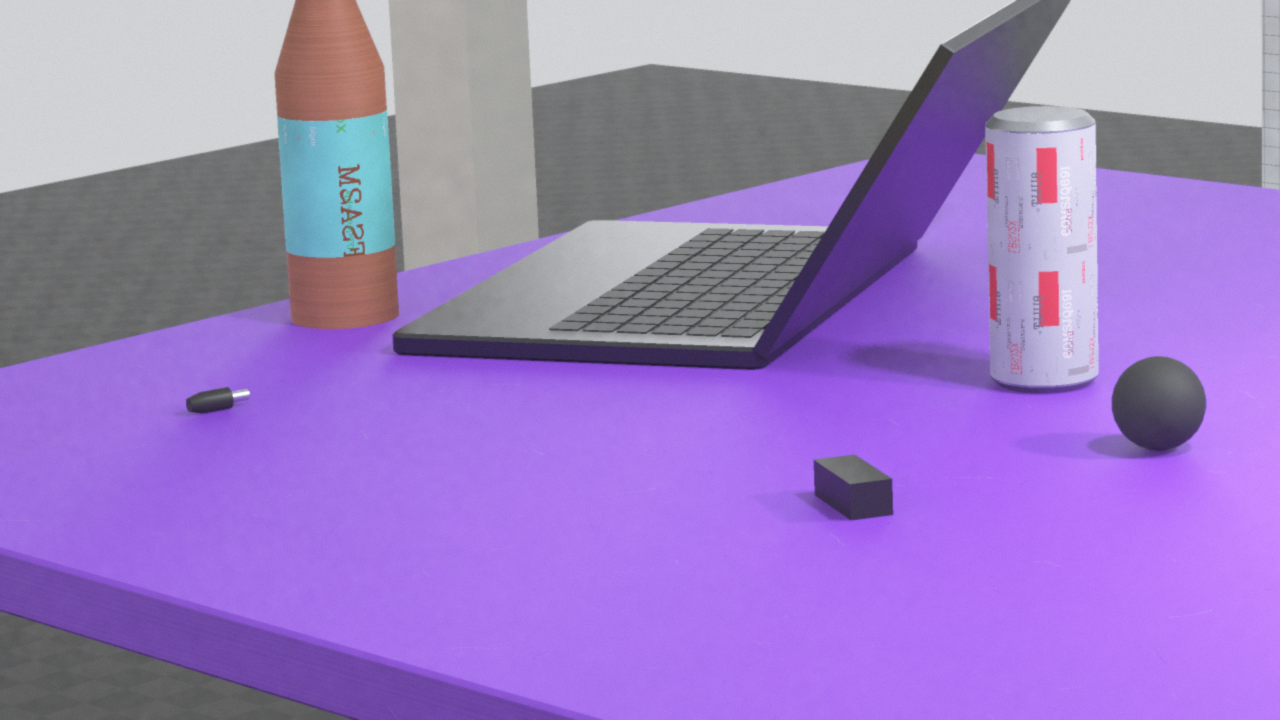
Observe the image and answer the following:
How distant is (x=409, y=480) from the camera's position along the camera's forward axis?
160.0 centimetres

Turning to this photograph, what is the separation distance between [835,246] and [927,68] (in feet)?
0.341

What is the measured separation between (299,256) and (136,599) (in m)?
0.482

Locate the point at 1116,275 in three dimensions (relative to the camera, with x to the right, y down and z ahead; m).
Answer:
(0.266, -0.047, 1.958)

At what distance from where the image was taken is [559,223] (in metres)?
6.230

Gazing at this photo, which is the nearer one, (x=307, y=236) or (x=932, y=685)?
(x=932, y=685)

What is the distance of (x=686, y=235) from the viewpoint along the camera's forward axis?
2.059 m

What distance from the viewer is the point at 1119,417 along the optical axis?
1.584m

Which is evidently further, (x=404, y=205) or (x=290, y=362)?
(x=404, y=205)

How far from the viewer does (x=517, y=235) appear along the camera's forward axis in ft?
10.049

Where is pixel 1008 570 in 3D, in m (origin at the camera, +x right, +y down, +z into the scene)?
(0.150, 0.086, 1.425)

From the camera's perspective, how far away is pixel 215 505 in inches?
61.90

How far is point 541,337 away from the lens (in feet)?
5.959

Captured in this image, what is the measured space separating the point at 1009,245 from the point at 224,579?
0.446 meters

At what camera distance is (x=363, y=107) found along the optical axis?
1889mm

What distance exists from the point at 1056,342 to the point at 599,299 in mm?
301

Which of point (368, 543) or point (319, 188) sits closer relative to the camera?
point (368, 543)
